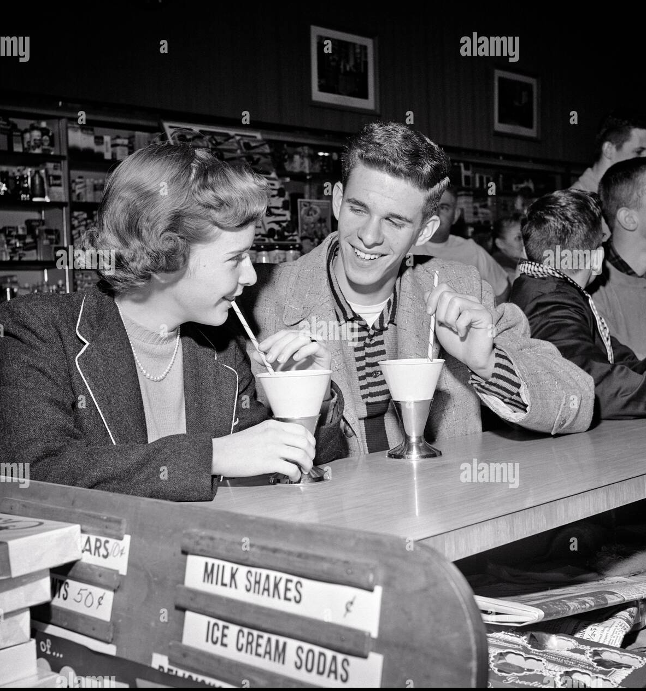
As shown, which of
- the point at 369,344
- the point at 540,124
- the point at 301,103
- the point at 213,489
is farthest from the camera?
the point at 540,124

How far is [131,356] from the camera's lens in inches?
66.1

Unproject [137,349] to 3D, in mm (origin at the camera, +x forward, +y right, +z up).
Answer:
(1763, -391, -8)

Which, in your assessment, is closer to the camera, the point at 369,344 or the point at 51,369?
the point at 51,369

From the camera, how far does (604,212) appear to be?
3.45 meters

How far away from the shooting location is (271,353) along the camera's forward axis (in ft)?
5.26

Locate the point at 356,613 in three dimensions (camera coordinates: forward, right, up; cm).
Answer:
(87, 3, -28)

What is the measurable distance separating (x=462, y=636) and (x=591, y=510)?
1.92ft

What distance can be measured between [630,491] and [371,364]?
916 mm

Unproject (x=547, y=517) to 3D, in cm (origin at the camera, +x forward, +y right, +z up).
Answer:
(122, 33, -25)

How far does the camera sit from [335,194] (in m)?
2.32

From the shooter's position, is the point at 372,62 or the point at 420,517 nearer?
the point at 420,517

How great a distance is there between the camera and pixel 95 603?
3.55 feet

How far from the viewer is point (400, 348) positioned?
2.22 m

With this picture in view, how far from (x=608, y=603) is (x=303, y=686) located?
72 cm

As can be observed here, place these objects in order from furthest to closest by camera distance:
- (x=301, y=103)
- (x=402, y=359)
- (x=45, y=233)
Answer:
(x=301, y=103) > (x=45, y=233) > (x=402, y=359)

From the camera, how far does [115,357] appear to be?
5.38ft

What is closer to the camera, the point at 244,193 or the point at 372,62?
the point at 244,193

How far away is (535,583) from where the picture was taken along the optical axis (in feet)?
5.07

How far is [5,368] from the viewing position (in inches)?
58.9

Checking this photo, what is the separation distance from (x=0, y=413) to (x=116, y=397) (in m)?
0.24

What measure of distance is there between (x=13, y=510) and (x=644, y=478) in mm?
1029
